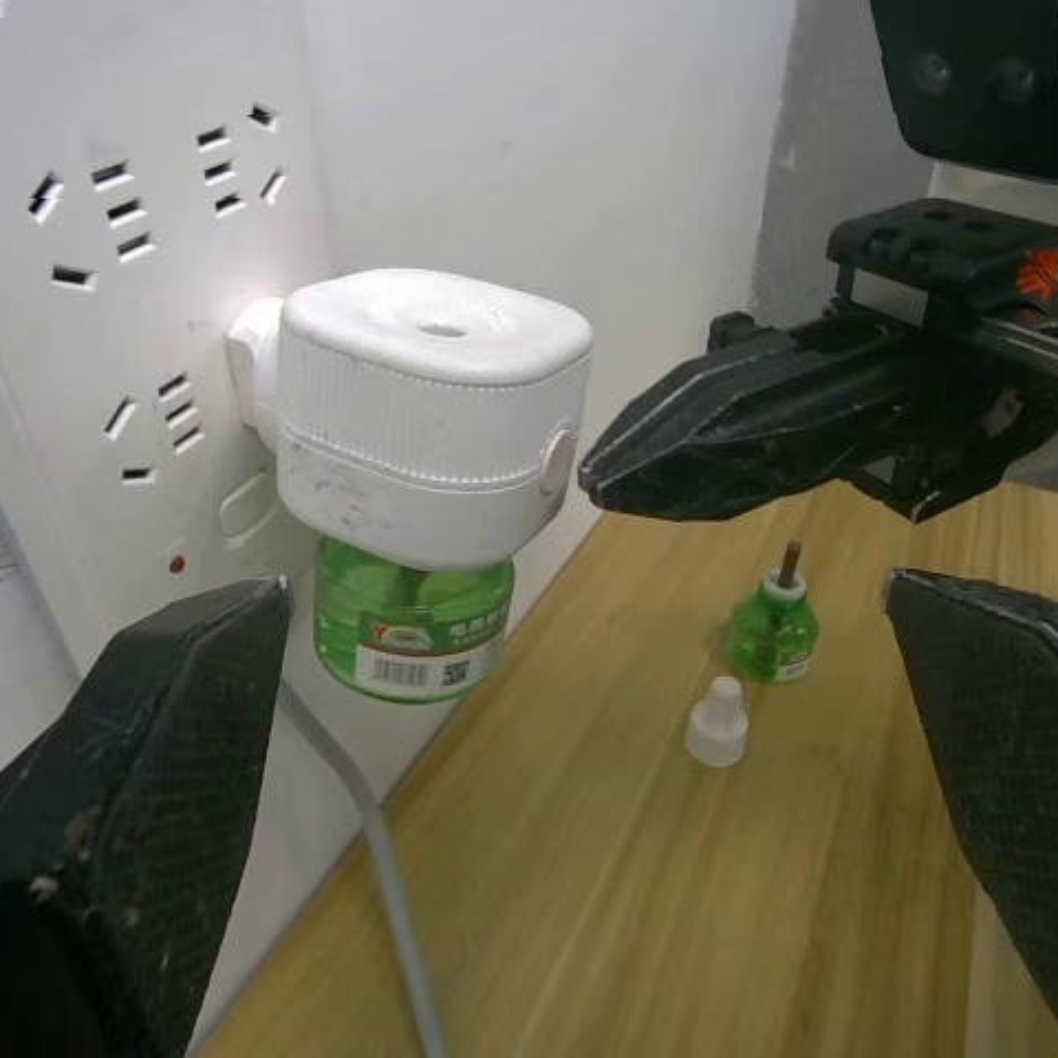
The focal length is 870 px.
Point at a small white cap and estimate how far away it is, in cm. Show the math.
Location: (715, 721)
Endpoints: (691, 715), (747, 726)
Size in the image = √((747 − 691)² + (726 − 715)²) = 57 px
Real size ≈ 2.4 cm
Distance = focal length × real size / size in the image = 870 × 2.4 / 57 = 36.6 cm
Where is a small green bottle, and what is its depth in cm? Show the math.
Location: (774, 631)
Endpoints: (757, 683), (797, 543)
Size in the image = √((797 − 757)² + (683 − 543)²) = 146 px
Real size ≈ 7.0 cm
Distance = focal length × real size / size in the image = 870 × 7.0 / 146 = 41.7 cm
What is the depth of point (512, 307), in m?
0.164
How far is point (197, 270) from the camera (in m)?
0.181
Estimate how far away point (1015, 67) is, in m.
0.141
